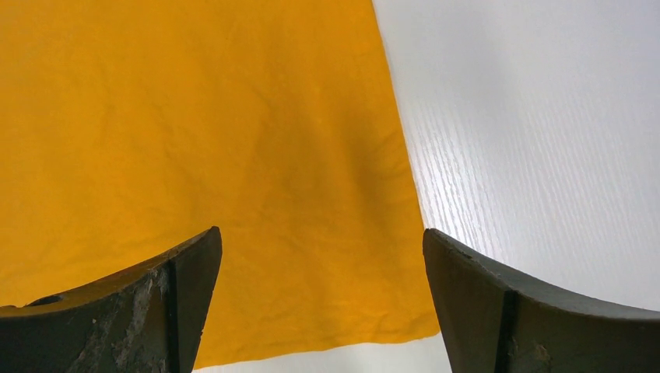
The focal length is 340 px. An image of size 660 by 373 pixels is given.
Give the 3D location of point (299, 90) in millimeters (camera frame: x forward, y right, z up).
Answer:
(235, -22, 69)

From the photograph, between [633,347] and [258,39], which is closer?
[633,347]

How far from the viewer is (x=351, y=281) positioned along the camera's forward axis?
0.244 m

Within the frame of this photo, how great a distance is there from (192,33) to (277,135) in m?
0.095

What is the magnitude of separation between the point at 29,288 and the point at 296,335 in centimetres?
22.4

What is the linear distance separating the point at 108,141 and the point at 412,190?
0.752ft

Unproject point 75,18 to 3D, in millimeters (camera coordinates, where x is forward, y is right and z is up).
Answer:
(246, -189, 127)

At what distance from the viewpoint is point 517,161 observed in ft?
0.736

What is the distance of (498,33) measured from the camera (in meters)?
0.218

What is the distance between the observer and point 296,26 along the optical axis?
0.231 metres

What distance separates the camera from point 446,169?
230mm

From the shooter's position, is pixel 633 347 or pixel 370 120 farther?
pixel 370 120

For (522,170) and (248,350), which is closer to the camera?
(522,170)

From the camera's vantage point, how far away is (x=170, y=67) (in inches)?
9.55

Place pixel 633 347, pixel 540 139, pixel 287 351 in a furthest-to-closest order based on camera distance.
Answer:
pixel 287 351 → pixel 540 139 → pixel 633 347

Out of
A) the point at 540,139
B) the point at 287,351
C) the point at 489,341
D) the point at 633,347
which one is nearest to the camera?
the point at 633,347

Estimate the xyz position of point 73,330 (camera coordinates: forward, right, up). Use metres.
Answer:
(0.061, -0.047, -0.026)

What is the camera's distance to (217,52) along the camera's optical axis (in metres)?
0.238

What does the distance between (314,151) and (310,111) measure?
0.091 ft

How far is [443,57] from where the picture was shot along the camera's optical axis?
223 mm

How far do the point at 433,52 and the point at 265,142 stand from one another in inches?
5.12

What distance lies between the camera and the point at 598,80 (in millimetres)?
215

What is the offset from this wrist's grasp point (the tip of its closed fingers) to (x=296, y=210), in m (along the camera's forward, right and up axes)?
(0.094, -0.020, 0.004)

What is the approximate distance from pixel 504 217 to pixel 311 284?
0.143 metres

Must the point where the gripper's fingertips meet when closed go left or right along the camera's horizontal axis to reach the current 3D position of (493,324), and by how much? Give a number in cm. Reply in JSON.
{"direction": "right", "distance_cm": 4.6}

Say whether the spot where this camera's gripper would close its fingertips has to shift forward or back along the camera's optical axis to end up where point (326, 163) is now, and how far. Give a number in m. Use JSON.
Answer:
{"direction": "forward", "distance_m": 0.088}

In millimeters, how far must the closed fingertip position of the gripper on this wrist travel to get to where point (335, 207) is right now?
91
